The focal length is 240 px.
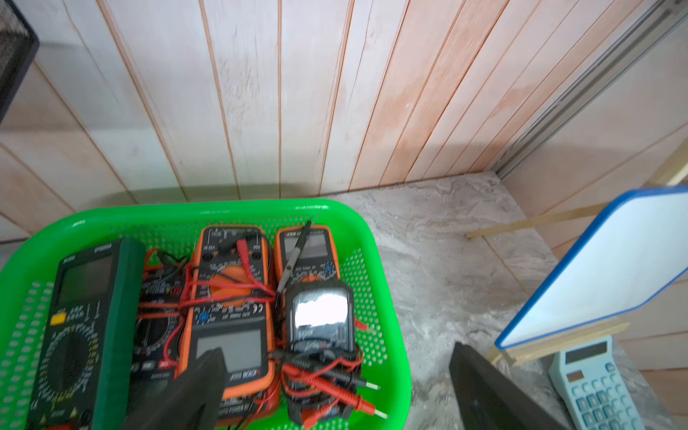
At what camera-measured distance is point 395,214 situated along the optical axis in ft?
1.557

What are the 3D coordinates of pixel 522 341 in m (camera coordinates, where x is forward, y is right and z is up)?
(0.301, 0.231, -0.142)

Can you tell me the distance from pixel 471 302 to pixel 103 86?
1.820 feet

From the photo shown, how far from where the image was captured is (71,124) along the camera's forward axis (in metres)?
0.248

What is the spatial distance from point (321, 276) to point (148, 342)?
189 millimetres

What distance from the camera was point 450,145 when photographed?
0.488m

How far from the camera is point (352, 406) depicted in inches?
8.43

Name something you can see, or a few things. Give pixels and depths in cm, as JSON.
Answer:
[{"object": "dark green multimeter", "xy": [85, 316], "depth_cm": 22.0}, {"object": "blue-framed whiteboard", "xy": [603, 268], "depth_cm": 24.1}, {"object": "pale blue calculator", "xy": [591, 383], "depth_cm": 36.5}, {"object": "orange-cased multimeter", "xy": [230, 298], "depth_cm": 24.5}]

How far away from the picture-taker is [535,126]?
1.699ft

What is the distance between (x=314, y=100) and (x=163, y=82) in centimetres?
16.2

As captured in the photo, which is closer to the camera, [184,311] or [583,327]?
[184,311]

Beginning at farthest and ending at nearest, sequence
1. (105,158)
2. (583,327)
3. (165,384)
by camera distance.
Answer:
(583,327), (105,158), (165,384)

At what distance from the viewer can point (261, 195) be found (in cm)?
42.4

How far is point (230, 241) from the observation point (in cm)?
28.1

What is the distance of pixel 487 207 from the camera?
1.774 feet

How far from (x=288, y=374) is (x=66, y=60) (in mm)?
323

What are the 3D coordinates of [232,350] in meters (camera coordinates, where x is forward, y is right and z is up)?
(0.228, -0.100, -0.116)

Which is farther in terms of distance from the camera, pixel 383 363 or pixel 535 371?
pixel 535 371
